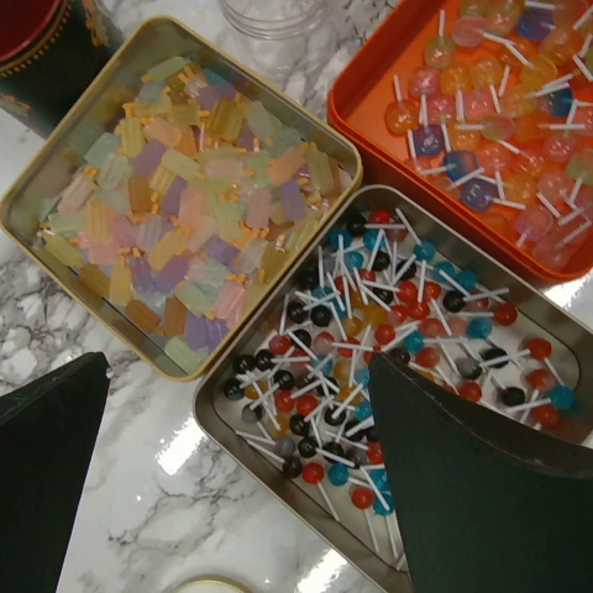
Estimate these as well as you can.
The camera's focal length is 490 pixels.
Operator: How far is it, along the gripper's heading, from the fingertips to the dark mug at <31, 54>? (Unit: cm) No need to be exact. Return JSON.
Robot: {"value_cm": 20}
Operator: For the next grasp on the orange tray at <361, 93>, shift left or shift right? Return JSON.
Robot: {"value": "right"}
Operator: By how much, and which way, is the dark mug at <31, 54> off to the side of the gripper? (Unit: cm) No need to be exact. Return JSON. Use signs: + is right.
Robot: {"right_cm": -12}
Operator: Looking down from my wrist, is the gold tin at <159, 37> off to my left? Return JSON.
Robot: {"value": true}
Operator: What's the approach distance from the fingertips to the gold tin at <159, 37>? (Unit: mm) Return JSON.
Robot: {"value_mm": 275}
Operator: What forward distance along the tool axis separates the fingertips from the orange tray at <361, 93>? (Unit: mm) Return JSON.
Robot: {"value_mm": 252}
